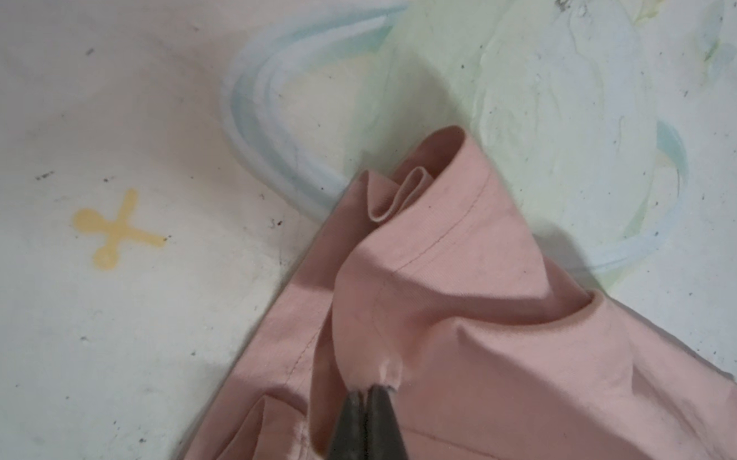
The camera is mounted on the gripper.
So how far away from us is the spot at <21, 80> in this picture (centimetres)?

9.5 centimetres.

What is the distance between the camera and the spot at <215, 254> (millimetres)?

126 millimetres.

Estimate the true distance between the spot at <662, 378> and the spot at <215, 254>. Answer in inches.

12.1 inches.

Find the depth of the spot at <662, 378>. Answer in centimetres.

27.0 centimetres.

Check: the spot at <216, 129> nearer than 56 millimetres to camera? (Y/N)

N.

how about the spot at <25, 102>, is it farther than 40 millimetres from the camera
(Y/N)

Y.

